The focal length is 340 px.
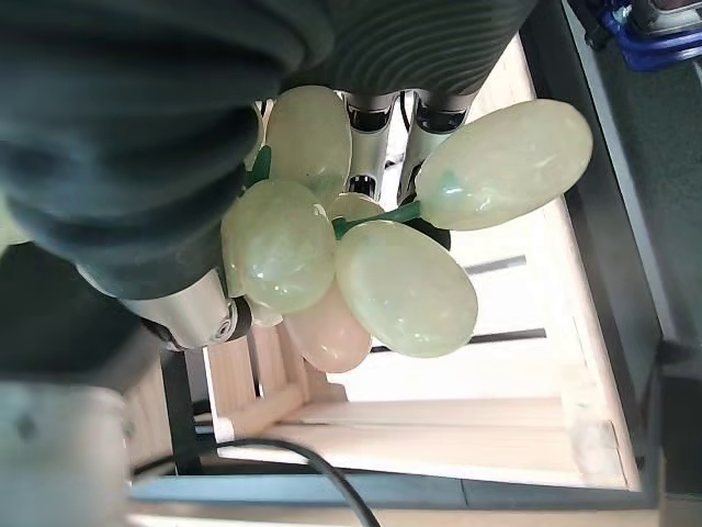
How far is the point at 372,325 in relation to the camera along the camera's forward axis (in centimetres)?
9.4

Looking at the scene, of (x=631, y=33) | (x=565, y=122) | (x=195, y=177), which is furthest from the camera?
(x=631, y=33)

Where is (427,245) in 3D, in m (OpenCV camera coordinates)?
(0.024, -0.010, 0.092)

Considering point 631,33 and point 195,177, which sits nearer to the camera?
point 195,177

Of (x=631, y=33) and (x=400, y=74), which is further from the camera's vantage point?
(x=631, y=33)

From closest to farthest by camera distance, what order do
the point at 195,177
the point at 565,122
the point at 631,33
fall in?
1. the point at 195,177
2. the point at 565,122
3. the point at 631,33

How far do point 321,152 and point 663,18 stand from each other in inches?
11.72

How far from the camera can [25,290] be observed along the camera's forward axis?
0.09 meters

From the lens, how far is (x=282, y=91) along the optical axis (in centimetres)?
10.4

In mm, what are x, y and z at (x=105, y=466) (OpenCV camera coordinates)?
(-55, 44, 83)

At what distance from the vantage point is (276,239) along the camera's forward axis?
3.37 inches

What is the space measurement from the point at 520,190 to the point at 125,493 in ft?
0.43

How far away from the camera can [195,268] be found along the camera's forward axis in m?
0.08

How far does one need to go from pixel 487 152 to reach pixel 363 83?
0.04 meters

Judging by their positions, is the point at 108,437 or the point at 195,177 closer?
the point at 195,177

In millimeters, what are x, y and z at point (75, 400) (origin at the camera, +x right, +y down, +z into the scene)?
(-62, 28, 83)

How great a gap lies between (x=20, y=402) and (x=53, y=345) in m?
0.01

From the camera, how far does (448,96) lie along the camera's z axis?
0.324 ft

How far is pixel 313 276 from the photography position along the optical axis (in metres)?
0.09

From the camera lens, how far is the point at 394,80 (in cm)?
8.8

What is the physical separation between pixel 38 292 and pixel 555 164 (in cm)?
12.9

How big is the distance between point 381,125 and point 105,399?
123 millimetres

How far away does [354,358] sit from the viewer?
0.11 meters
